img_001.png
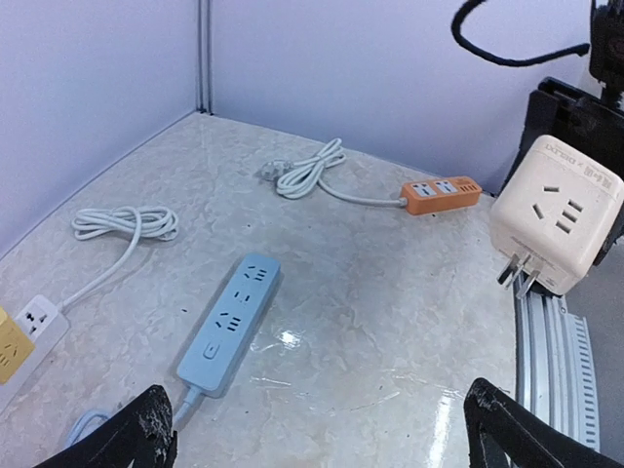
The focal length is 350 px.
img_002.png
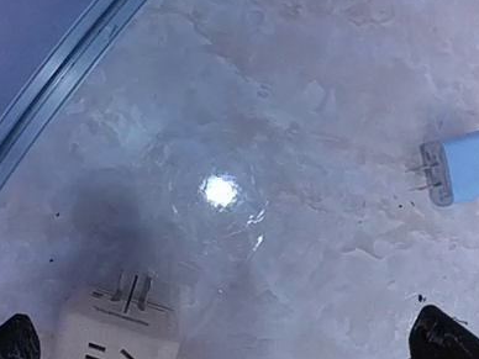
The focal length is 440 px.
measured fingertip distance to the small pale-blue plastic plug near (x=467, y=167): 8.3 in.
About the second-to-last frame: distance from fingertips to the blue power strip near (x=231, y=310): 10.3 in.
